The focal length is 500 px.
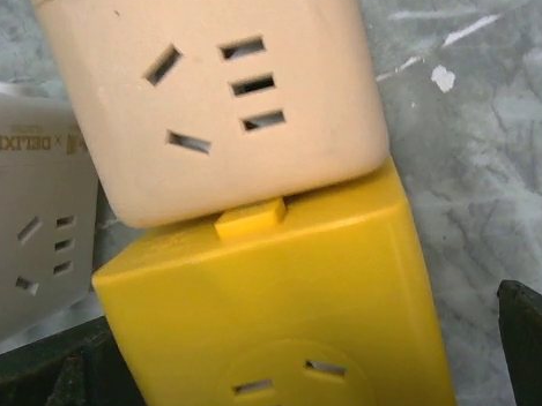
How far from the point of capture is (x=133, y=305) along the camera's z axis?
0.307ft

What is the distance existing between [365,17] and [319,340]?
9.5 cm

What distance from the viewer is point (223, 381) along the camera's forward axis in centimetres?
9.5

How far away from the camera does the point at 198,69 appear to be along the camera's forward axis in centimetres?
9.2

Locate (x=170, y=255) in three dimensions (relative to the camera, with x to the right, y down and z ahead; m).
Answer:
(-0.017, 0.010, 0.095)

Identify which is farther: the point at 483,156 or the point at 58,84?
the point at 58,84

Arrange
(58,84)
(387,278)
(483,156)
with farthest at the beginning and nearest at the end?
(58,84) → (483,156) → (387,278)

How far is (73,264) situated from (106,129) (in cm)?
6.4

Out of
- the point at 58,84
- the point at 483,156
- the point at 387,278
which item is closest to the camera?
the point at 387,278

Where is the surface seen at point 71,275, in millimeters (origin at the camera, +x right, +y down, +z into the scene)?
(-54, 20, 150)

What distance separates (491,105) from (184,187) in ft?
0.301

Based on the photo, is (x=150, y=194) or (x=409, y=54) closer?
(x=150, y=194)

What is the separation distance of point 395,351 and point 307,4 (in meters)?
0.063

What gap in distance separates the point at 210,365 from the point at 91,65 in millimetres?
57

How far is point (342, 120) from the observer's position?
9.1 centimetres

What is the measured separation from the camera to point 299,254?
8.7 centimetres

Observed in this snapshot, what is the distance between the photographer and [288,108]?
9.1 cm

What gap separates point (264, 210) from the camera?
0.095 metres

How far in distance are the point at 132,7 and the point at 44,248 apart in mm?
70

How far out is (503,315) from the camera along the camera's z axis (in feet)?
0.438

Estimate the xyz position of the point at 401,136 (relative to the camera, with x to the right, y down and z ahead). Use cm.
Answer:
(3.8, -1.9, 14.3)

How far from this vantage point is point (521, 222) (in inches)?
5.48

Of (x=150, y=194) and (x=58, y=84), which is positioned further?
(x=58, y=84)
